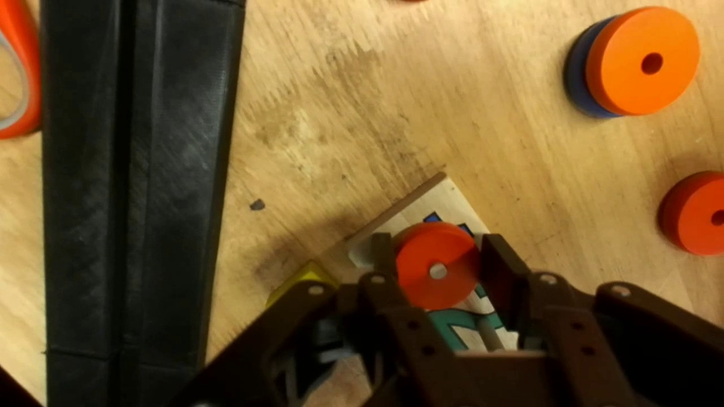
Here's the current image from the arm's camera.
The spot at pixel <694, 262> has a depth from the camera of 19.2 centimeters.
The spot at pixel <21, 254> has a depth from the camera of 18.1 centimeters.
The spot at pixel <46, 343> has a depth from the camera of 17.7 centimeters.
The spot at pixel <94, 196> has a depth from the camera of 15.8 centimeters.
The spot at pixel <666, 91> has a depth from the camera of 14.9 centimeters.
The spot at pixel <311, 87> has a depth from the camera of 16.3 centimeters.
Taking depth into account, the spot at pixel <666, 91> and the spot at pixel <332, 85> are 12.1 centimeters apart.
